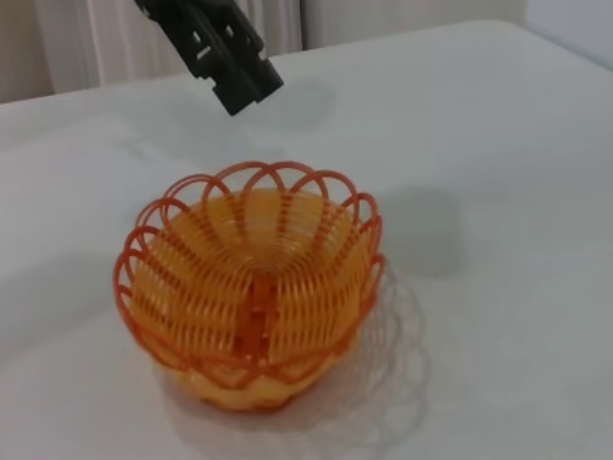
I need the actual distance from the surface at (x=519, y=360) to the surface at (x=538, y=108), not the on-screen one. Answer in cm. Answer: ~29.6cm
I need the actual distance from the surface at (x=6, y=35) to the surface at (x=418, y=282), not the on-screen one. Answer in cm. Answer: ~169.9cm
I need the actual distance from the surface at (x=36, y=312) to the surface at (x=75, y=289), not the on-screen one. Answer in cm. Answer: ~2.6cm
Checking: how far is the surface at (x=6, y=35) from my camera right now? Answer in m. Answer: Approximately 1.949m.
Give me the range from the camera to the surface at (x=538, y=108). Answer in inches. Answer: Close to 25.9in.
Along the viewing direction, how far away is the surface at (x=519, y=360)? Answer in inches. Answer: The surface at (x=519, y=360) sits about 16.1in away.
